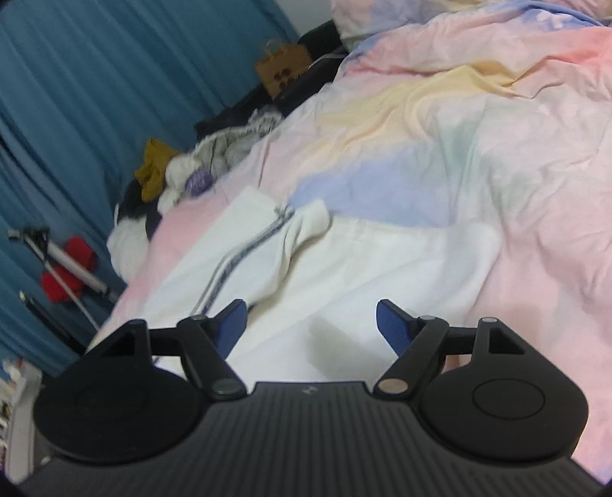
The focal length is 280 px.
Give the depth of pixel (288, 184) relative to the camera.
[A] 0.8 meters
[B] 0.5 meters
B
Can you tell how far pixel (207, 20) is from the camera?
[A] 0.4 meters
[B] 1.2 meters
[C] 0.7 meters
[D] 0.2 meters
B
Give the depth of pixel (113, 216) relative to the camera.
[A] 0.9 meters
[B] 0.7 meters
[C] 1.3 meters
C
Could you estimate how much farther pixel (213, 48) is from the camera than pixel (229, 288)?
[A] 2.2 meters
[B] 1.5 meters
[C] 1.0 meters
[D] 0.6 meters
C
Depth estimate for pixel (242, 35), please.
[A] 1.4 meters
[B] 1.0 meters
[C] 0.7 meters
A
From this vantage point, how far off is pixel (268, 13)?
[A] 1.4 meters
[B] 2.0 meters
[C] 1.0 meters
A
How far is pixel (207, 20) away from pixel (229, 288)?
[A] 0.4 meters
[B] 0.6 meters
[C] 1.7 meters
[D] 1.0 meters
C
